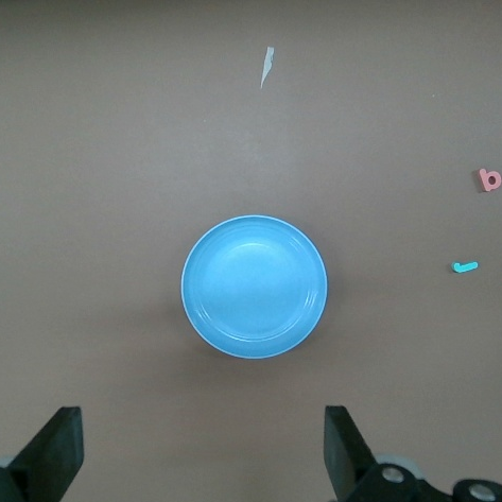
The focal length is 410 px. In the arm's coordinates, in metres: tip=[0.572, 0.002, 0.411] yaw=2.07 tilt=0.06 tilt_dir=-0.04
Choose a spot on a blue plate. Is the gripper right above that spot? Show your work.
Blue plate: pixel (254, 275)
Going straight down, the gripper lands at: (232, 263)
Offset right in the picture ≈ 0.030 m
Offset up in the picture ≈ -0.019 m
Picture right, in the arm's axes = (cos(yaw), sin(yaw)) = (cos(2.07), sin(2.07)) = (-0.479, 0.878)
Picture up, in the arm's axes = (-sin(yaw), cos(yaw)) = (-0.878, -0.479)
Move = offset right · picture right + offset up · picture up = 0.030 · (-0.479, 0.878) + (-0.019) · (-0.878, -0.479) = (0.002, 0.035) m
New position = tip + move = (0.572, 0.002) + (0.002, 0.035) = (0.574, 0.037) m
Distance to move = √(0.002² + 0.035²) = 0.035 m
Lined up (within 0.02 m)? 0.035 ≥ 0.02, so no
